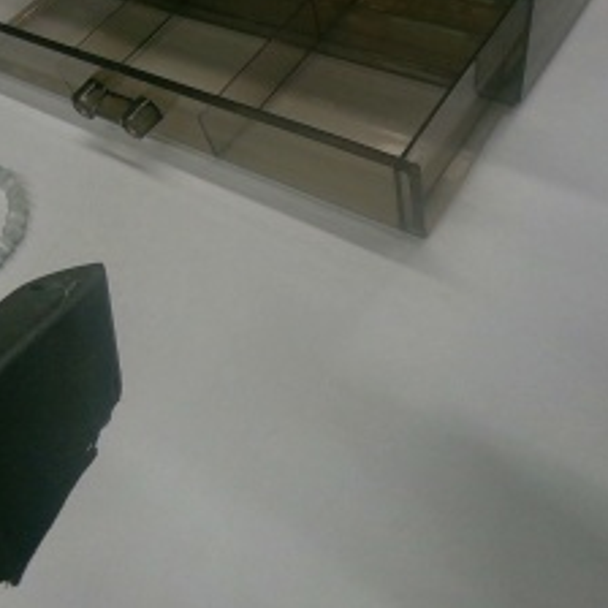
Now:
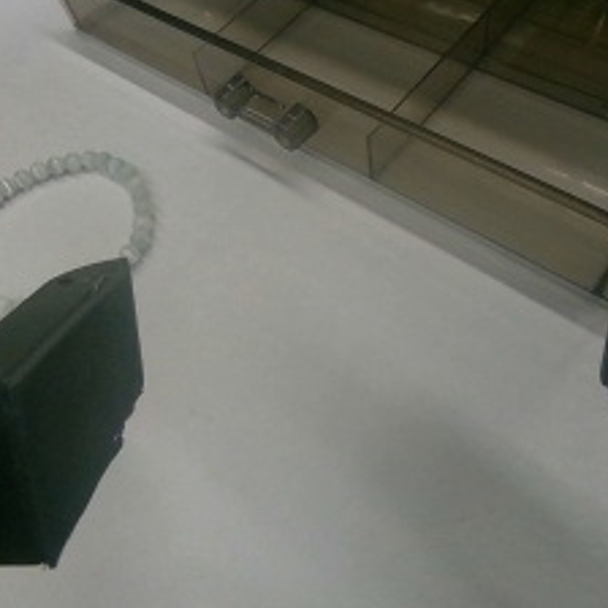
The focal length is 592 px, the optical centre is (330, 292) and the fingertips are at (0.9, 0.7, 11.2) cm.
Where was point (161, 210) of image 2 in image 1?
[35, 205]
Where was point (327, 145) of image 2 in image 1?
[174, 131]
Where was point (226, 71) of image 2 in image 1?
[82, 78]
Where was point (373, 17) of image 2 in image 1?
[227, 18]
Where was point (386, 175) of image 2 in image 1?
[230, 152]
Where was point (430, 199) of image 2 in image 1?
[261, 166]
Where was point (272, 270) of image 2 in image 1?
[127, 244]
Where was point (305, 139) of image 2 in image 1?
[151, 127]
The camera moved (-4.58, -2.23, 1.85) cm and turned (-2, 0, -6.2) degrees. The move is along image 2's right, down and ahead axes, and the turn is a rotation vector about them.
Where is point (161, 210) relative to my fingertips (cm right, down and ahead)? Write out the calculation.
Match in image 1: (35, 205)
Lens distortion: small
Without the rotation = (35, 205) rotated by (2, 0, 6.2) degrees = (45, 152)
Shift in x = 45 − 161 = -116 px
Pixels from centre = 45 − 330 = -285 px
Depth = (focal length × move right − pixels from centre × move ahead) / shift = (592 × (-4.58) − (-285) × 1.85) / (-116) = (-2711.36 − (-527.25)) / (-116) = -2184.11 / (-116) = 18.8 cm
Right of the camera = (x − centre x) × depth / focal length = (161 − 330) × 18.8 / 592 = -5.4 cm
Down from the camera = (y − centre y) × depth / focal length = (210 − 292) × 18.8 / 592 = -2.6 cm
Offset = (right, down, depth) − fingertips = (-5.4, -2.6, 18.8) − (0.9, 0.7, 11.2) = (-6.3, -3.3, 7.6) cm
Would the fingertips close on that exact spot? no
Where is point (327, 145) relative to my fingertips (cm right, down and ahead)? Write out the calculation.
Match in image 1: (174, 131)
Lens distortion: small
Without the rotation = (174, 131) rotated by (2, 0, 6.2) degrees = (192, 92)
Shift in x = 192 − 327 = -135 px
Pixels from centre = 192 − 330 = -138 px
Depth = (focal length × move right − pixels from centre × move ahead) / shift = (592 × (-4.58) − (-138) × 1.85) / (-135) = (-2711.36 − (-255.3)) / (-135) = -2456.06 / (-135) = 18.2 cm
Right of the camera = (x − centre x) × depth / focal length = (327 − 330) × 18.2 / 592 = -0.1 cm
Down from the camera = (y − centre y) × depth / focal length = (145 − 292) × 18.2 / 592 = -4.5 cm
Offset = (right, down, depth) − fingertips = (-0.1, -4.5, 18.2) − (0.9, 0.7, 11.2) = (-1.0, -5.2, 7.0) cm
Would the fingertips close on that exact spot? no
